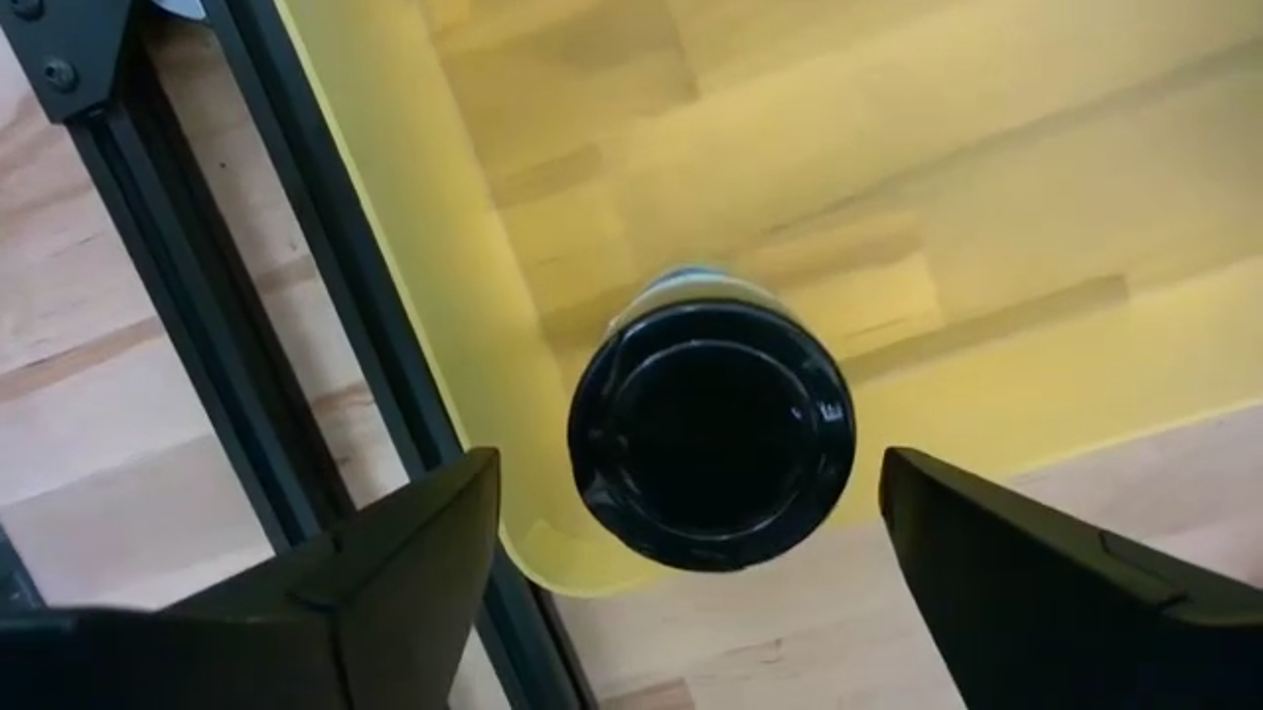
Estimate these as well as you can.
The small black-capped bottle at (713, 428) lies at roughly 4 in from the camera.
